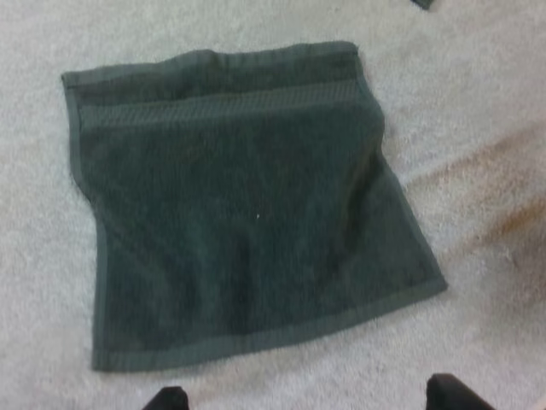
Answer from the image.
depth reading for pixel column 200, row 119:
45.6 cm
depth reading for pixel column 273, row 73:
48.4 cm
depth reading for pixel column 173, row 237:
40.4 cm
